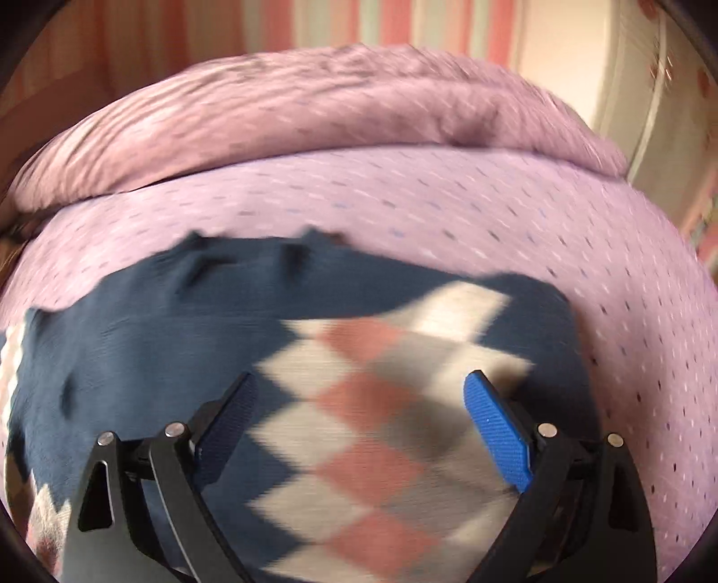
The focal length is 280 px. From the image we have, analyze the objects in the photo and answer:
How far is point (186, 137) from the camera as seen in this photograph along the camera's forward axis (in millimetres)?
320

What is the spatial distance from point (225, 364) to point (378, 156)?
33.7 centimetres

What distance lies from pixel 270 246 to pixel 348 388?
138mm

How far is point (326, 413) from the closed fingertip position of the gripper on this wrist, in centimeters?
3.5

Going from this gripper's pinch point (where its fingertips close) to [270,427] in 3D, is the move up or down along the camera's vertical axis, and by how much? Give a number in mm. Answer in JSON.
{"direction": "down", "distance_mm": 36}

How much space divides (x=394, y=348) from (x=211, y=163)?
15.59 inches

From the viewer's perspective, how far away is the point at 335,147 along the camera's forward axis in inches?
15.05

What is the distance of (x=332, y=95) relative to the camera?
340 millimetres

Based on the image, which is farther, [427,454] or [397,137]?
[397,137]

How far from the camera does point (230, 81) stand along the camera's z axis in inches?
13.79

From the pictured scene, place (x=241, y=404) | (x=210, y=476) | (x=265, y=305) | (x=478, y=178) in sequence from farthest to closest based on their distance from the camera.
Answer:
(x=478, y=178)
(x=265, y=305)
(x=241, y=404)
(x=210, y=476)

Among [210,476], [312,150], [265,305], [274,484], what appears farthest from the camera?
[312,150]

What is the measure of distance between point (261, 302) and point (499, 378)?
162mm

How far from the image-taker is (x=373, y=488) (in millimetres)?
113

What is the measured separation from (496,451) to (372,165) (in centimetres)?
35.3

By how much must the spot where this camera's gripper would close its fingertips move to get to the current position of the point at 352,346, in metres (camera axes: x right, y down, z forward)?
(-0.006, -0.006, 0.035)

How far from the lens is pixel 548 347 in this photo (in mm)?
137

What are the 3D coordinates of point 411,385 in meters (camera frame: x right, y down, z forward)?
(0.029, 0.051, 0.148)

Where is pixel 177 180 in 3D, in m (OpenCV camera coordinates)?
(-0.299, -0.189, 0.354)

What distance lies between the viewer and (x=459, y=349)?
0.506 feet

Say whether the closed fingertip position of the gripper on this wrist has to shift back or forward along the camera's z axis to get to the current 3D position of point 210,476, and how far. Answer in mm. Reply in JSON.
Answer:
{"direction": "back", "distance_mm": 67}

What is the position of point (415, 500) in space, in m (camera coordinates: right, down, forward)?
(0.027, 0.102, 0.107)

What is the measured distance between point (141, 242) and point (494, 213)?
1.383 ft

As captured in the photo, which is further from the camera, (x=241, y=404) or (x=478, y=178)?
(x=478, y=178)

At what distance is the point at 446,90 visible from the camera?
0.36 m

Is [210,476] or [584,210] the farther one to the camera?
[584,210]

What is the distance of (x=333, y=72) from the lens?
1.240 feet
